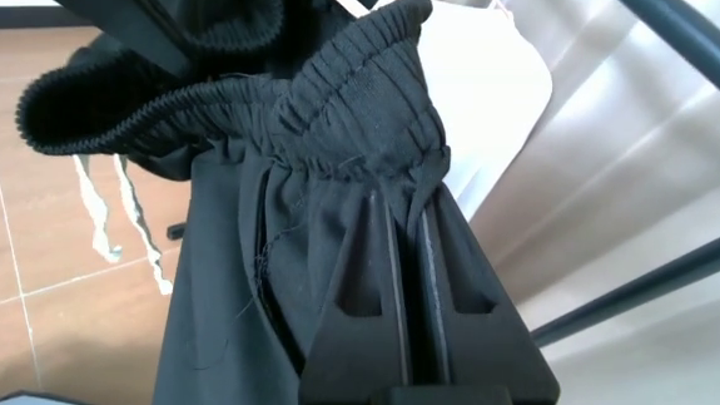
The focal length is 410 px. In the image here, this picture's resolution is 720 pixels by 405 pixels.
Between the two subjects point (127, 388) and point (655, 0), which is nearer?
point (655, 0)

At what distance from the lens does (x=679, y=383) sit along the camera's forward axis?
22.19 inches

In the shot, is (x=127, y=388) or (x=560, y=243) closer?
(x=560, y=243)

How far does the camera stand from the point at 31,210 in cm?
116.7

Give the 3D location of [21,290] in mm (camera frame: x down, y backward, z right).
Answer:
(227, -1049, -872)

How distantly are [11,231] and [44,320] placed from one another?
0.284m

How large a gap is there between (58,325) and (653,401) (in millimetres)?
1299

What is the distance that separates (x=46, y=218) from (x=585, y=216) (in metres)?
1.363

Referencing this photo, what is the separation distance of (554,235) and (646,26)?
319mm

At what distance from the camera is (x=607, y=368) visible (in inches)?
25.93

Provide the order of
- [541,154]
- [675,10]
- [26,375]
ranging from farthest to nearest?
[26,375], [541,154], [675,10]

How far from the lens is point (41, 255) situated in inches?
43.76

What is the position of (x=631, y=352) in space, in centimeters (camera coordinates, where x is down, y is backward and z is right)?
(23.8, -61.6, 43.0)

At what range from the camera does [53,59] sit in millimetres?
1471

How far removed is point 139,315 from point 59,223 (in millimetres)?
365

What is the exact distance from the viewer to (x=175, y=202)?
1.349 meters

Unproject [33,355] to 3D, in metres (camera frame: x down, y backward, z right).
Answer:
(0.370, -0.982, -0.790)

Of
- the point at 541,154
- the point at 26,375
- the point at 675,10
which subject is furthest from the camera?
the point at 26,375

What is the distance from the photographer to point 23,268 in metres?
1.078

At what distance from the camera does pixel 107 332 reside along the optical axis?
106.3cm

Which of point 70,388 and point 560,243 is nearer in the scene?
point 560,243

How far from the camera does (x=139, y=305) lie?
1129 mm

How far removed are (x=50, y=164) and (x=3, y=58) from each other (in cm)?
49.9
